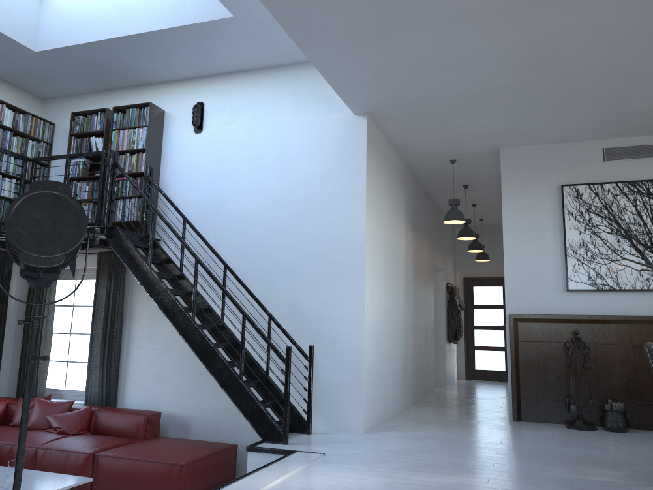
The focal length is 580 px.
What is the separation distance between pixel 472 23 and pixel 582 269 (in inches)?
142

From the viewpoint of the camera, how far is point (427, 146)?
730 cm

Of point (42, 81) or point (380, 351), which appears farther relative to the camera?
point (42, 81)

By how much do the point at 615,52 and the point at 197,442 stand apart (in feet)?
17.2

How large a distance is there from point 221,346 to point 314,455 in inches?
64.3

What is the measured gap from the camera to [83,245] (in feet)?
23.6

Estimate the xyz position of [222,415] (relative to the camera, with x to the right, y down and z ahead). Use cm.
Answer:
(-111, 183, 628)

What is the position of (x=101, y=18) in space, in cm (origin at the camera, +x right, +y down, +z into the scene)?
(-245, -246, 620)

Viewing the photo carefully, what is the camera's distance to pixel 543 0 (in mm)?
4008

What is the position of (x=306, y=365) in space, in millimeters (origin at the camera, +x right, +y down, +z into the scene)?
(-209, 1241, 6042)

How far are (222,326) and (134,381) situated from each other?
1.45m

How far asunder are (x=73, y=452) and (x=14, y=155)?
3210mm

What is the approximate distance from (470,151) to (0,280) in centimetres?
607

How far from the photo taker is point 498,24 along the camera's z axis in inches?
171

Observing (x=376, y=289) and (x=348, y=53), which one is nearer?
(x=348, y=53)

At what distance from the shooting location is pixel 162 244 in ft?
22.5

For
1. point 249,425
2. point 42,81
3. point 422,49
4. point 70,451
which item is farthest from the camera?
point 42,81

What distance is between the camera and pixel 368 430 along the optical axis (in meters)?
5.92

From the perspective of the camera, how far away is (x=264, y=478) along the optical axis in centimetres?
389

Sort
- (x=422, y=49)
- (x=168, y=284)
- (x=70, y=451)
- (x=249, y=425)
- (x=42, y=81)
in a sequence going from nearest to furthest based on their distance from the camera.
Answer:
(x=422, y=49) → (x=70, y=451) → (x=249, y=425) → (x=168, y=284) → (x=42, y=81)

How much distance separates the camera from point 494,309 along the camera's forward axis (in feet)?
40.9

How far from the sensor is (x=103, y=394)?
22.1 ft

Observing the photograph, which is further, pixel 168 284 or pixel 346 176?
pixel 168 284
